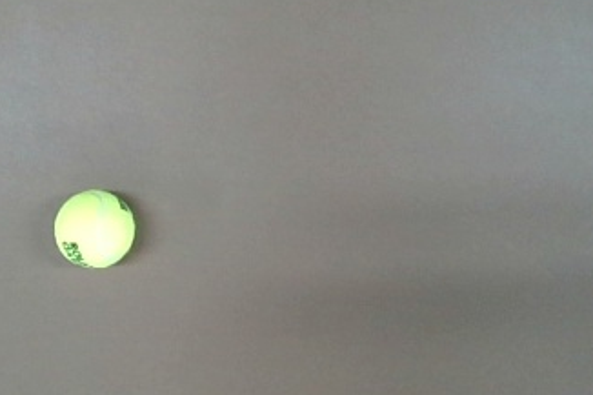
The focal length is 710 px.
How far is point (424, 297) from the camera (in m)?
0.654
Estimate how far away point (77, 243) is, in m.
0.593
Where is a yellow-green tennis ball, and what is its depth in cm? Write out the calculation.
Pixel: (93, 224)
Edges: (55, 228), (133, 228)
Size in the image = 133 - 55 = 78 px
Physical size ≈ 6.6 cm
Depth = focal length · physical size / size in the image = 710 · 6.6 / 78 = 60.1 cm
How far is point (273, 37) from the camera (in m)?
0.636
